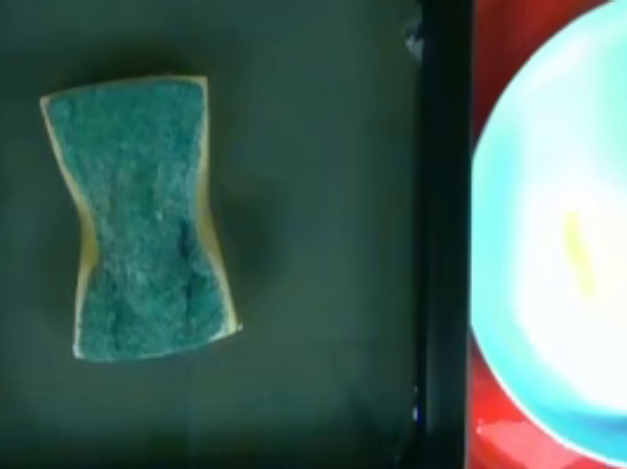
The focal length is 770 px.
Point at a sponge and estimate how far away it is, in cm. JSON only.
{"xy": [140, 220], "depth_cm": 25.2}
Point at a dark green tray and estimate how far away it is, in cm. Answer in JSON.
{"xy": [446, 114], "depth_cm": 27.3}
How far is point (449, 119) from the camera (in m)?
0.273
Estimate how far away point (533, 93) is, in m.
0.295
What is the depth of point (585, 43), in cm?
29.6
